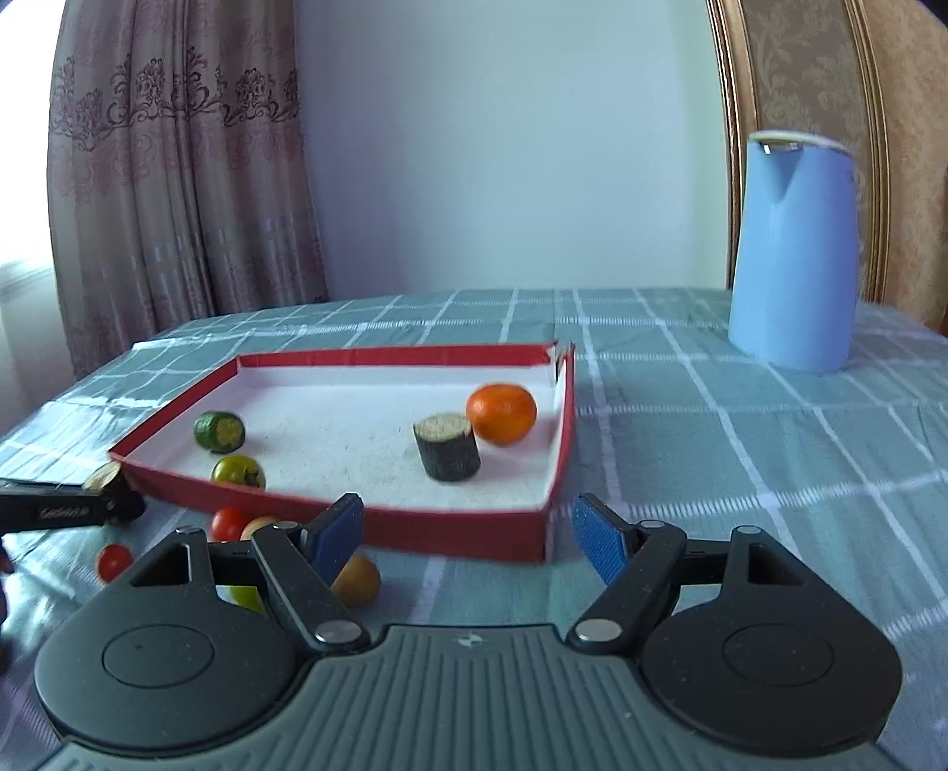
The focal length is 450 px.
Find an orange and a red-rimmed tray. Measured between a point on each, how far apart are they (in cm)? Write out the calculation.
Orange: pixel (502, 410), depth ≈ 27.1 cm
Red-rimmed tray: pixel (327, 419), depth ≈ 33.6 cm
Offset in the image plane ≈ 13.1 cm
Depth offset = 33.6 − 27.1 = 6.5 cm
Straight-line distance = √(offset in the image plane² + depth offset²) = √(13.1² + 6.5²) = 14.6 cm
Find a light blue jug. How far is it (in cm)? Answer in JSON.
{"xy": [798, 247], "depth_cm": 30.9}
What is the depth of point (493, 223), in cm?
110.9
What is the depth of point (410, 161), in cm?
111.7
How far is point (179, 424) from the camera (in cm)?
32.5
